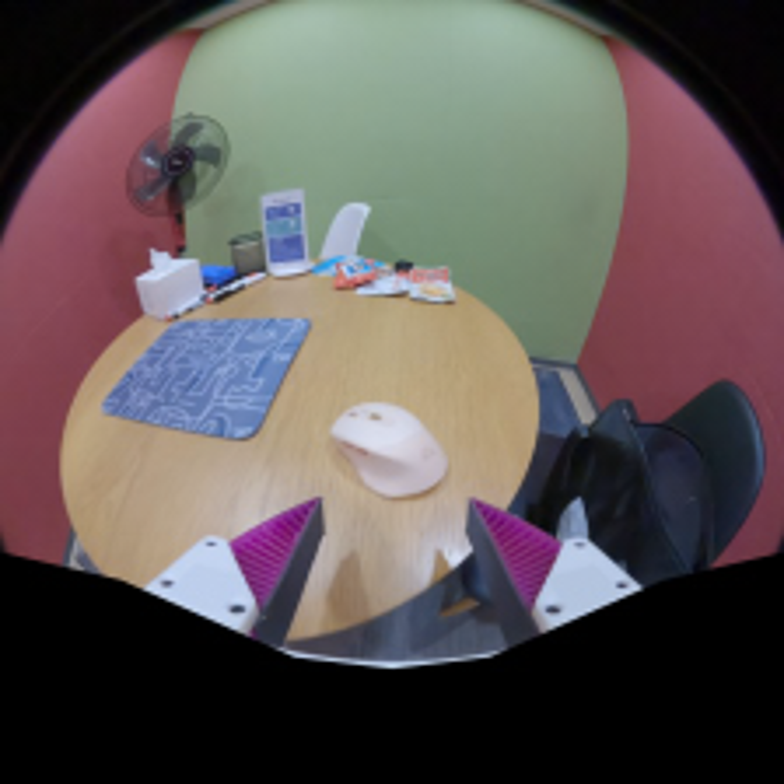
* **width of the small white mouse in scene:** 70 mm
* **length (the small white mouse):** 100 mm
